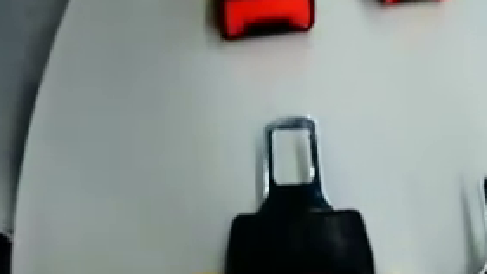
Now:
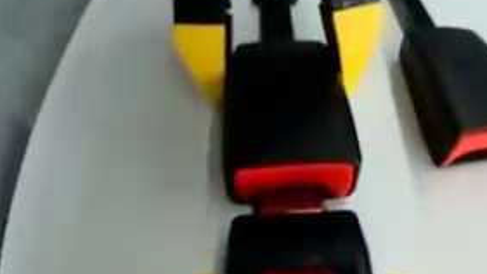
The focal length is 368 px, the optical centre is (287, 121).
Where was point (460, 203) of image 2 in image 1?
[406, 30]
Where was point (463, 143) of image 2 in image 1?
out of view
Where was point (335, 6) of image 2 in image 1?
out of view
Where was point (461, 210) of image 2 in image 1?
[408, 34]
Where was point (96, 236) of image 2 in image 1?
[117, 81]
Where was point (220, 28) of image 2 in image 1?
out of view
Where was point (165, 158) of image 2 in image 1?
[170, 22]
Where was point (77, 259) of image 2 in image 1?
[100, 101]
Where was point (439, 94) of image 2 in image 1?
out of view
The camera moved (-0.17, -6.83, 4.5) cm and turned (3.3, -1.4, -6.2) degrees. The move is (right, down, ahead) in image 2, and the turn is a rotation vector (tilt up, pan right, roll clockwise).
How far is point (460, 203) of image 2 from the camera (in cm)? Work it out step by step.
Match in image 1: (406, 30)
Lens distortion: too large to triangulate
Depth by eye ~ 14.8 cm
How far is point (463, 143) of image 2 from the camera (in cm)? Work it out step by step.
Match in image 1: out of view, so can't triangulate
Depth by eye ~ 13.9 cm
